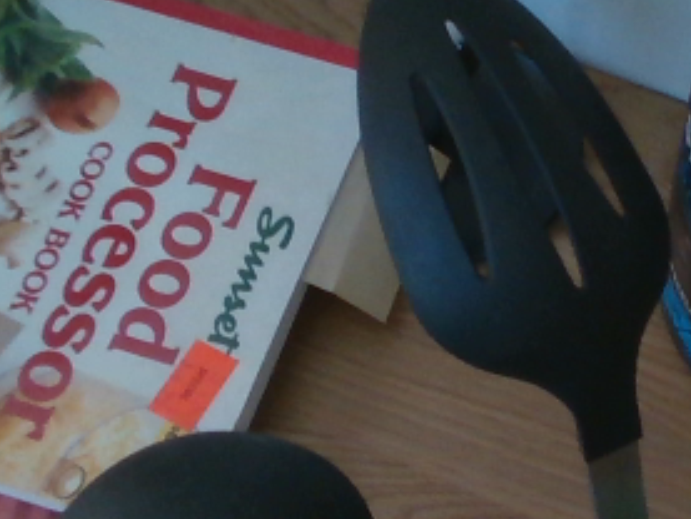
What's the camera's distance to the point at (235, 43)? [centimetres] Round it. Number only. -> 60
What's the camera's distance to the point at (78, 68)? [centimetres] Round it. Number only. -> 60
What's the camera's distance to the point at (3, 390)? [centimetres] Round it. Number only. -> 55
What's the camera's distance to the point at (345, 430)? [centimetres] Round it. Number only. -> 57
